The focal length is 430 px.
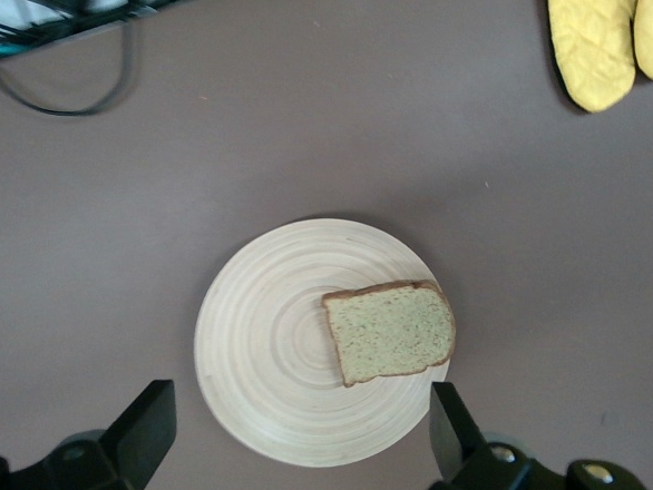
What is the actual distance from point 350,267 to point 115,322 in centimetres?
28.9

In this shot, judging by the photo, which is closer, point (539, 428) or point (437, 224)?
point (437, 224)

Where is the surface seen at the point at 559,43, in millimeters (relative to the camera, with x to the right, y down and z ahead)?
(280, -241, 511)

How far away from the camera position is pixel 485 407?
583 millimetres

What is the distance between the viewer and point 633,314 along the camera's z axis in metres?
0.586

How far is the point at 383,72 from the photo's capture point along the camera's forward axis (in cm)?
50.9

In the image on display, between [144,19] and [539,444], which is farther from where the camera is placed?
[539,444]

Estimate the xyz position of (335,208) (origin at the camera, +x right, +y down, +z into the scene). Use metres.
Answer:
(0.012, -0.044, 0.528)

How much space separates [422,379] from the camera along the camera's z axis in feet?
1.763

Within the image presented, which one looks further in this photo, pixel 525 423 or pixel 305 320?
pixel 525 423

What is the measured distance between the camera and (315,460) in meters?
0.545

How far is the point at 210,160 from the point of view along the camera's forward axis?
503mm

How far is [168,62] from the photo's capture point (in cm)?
48.3

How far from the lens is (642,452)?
24.25 inches

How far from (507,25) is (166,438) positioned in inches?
22.36

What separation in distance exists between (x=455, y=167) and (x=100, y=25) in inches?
17.23

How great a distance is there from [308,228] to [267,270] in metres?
0.067

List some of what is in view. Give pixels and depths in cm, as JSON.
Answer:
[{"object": "plate", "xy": [265, 352], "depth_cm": 52.8}]
